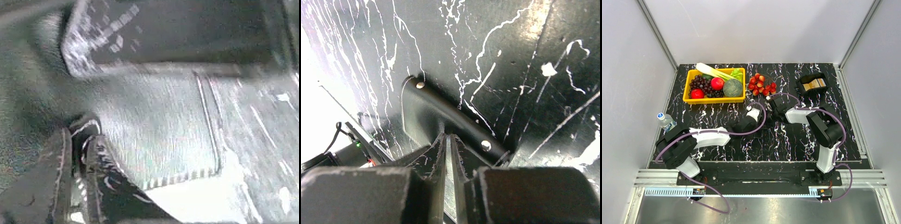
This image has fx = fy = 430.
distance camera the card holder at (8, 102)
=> Looking through the camera, the card holder at (8, 102) is about 0.151 m away.
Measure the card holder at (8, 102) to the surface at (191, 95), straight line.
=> In the real scene, the card holder at (8, 102) and the surface at (191, 95) are separated by 0.070 m, point to point.
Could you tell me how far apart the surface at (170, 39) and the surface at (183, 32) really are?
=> Measured in 3D, the distance from the surface at (170, 39) to the surface at (183, 32) is 0.005 m.
